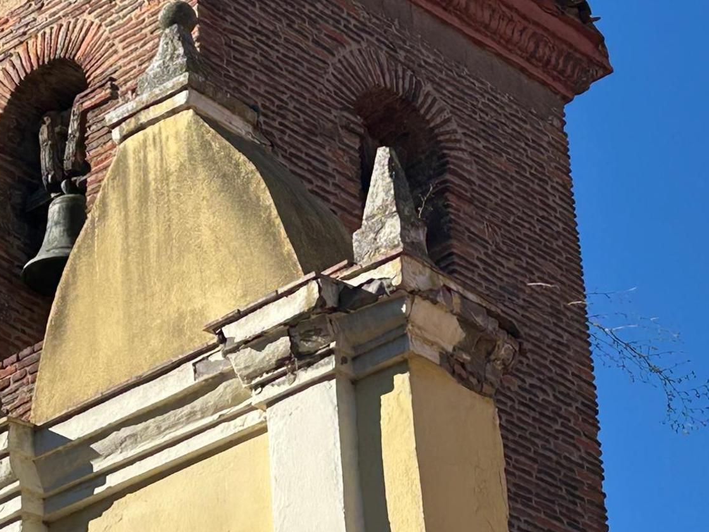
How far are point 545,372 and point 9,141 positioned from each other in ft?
11.7

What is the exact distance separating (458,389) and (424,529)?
75cm

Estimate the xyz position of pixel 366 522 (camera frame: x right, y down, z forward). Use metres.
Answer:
(0.04, 0.92, 8.84)

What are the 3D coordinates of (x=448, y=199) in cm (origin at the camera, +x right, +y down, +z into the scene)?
(58, -41, 1529)

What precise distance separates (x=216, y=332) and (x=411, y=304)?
0.84m

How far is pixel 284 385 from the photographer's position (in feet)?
30.4

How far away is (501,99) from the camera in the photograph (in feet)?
53.1

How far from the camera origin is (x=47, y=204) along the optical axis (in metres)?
14.5

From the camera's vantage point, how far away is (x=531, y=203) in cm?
1596

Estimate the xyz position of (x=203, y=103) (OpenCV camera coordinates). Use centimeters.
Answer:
(-66, -71, 1076)

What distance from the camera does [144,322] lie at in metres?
10.1

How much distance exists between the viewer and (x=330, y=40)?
14922 mm

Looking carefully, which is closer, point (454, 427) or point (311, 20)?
point (454, 427)

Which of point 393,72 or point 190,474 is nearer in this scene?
point 190,474

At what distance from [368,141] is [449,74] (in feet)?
2.78

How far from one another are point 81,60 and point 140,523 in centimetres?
555

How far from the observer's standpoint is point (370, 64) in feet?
49.7

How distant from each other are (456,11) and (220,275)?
6.45 meters

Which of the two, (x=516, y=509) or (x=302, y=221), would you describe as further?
(x=516, y=509)

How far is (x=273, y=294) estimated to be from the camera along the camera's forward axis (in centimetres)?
934

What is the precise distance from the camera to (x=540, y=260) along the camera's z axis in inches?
620
